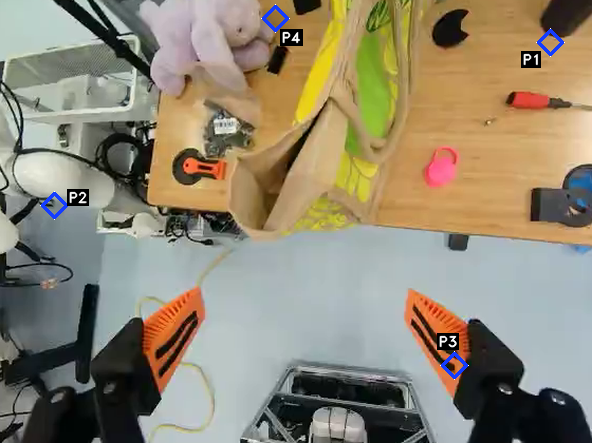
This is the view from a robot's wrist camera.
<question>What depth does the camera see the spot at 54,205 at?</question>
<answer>68.2 inches</answer>
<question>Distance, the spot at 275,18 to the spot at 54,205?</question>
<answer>76.8 inches</answer>
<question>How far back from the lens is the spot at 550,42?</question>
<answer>19.2 inches</answer>
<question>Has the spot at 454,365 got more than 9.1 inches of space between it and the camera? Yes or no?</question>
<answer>no</answer>
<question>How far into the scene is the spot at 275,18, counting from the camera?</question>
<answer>25.2 inches</answer>
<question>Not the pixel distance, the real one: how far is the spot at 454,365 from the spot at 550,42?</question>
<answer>27.7 inches</answer>
